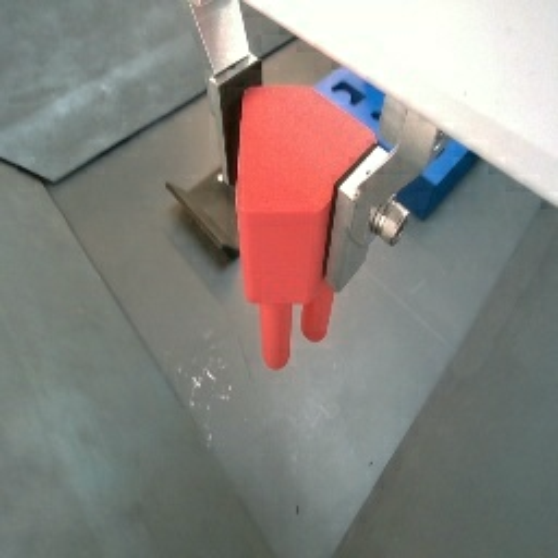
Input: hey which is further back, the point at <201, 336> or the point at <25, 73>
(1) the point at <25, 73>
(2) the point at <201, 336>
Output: 1
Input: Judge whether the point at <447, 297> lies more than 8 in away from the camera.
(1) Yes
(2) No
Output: 1
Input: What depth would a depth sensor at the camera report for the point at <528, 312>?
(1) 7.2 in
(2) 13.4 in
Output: 2
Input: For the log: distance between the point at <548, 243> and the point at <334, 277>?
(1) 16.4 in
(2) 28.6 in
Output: 1
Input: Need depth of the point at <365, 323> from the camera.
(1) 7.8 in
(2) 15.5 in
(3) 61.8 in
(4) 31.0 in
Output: 2
